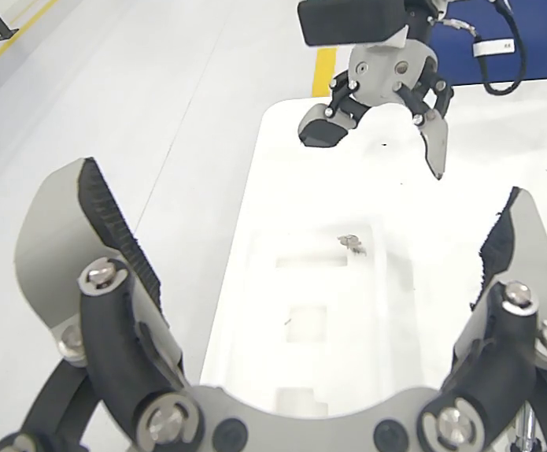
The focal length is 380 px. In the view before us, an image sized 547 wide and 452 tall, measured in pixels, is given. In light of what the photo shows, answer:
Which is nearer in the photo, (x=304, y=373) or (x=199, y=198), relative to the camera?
(x=304, y=373)

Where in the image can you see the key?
[352, 242]

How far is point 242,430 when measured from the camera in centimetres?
6.8

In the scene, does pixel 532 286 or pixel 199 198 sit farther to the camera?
pixel 199 198

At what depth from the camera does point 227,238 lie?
135.4 cm

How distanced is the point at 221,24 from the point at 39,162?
1272 millimetres

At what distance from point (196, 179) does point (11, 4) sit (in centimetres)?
276.5

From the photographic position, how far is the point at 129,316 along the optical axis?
83mm

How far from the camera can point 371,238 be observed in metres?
0.50

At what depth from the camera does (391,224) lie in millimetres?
537

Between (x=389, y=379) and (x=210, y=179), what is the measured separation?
1.21 meters

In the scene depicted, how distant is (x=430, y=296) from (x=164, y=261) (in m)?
1.07

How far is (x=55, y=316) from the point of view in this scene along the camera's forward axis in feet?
0.29

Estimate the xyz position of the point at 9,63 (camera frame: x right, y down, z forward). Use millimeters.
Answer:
(-1846, -1124, 2618)

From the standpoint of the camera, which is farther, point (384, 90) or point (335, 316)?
point (335, 316)

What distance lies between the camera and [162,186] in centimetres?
157.1

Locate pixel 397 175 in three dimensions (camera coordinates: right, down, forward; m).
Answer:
(0.198, -0.078, 0.581)

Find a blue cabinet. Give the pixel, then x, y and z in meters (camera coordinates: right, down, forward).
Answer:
(542, 10), at (0.466, -0.369, 0.551)

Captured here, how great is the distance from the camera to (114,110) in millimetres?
1961
